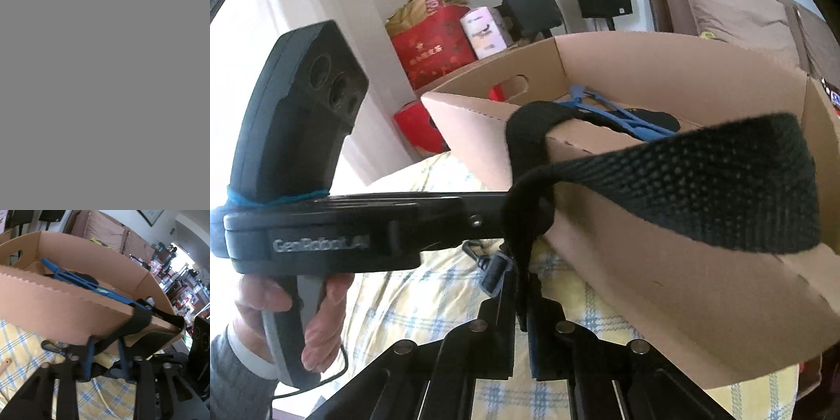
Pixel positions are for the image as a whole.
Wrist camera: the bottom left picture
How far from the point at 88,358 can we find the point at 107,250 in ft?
0.876

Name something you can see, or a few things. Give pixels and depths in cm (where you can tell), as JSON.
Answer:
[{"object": "strap", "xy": [140, 318], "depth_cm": 9.5}, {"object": "brown cardboard box", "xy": [55, 307], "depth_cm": 8.5}, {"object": "cloth", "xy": [9, 339]}]

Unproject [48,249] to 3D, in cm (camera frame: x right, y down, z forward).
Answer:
(-17.1, -19.8, 21.9)

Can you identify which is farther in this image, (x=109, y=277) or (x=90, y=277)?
(x=109, y=277)

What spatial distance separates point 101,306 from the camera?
8.3 centimetres

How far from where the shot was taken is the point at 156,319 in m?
0.109

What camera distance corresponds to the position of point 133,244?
1.098 metres

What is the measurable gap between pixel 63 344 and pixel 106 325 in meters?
0.094

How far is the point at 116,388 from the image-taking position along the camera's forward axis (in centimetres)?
14.1

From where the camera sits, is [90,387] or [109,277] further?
[109,277]

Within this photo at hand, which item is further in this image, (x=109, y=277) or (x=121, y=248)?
(x=121, y=248)

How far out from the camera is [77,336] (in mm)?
130

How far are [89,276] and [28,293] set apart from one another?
0.750 feet

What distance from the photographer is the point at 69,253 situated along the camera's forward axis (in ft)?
0.788

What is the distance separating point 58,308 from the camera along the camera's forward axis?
86 millimetres

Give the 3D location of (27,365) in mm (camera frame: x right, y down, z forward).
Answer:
(-119, 77, 103)

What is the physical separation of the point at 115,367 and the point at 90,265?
0.275 m

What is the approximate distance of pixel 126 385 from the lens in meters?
0.153
